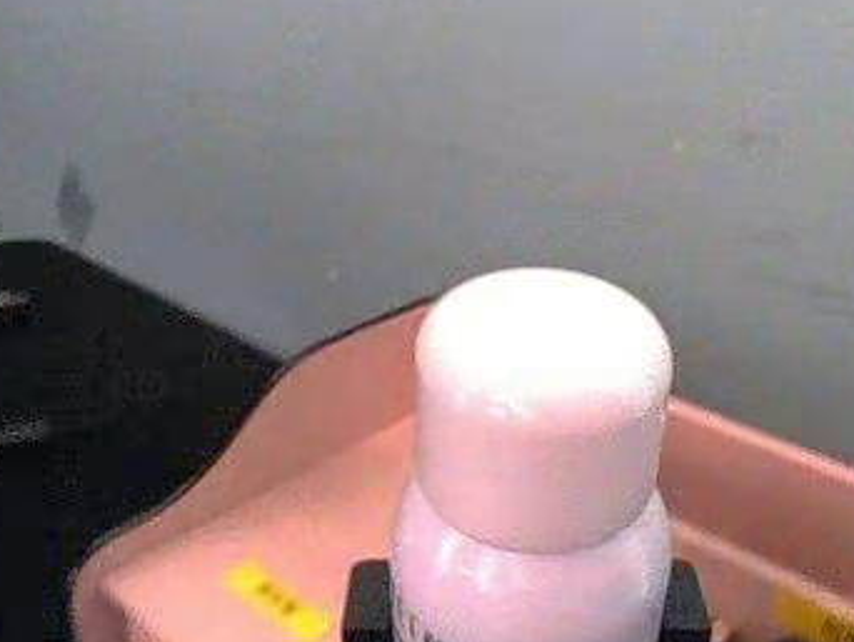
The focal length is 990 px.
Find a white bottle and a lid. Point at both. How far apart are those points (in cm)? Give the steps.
White bottle: at (535, 530), depth ≈ 12.2 cm
Lid: at (540, 363), depth ≈ 11.7 cm
Offset across the image ≈ 2.1 cm
Depth offset = 12.2 - 11.7 = 0.5 cm
Total distance = √(offset across the image² + depth offset²) = √(2.1² + 0.5²) = 2.2 cm
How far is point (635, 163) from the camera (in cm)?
46.0
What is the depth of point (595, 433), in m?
0.116
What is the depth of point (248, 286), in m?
0.716
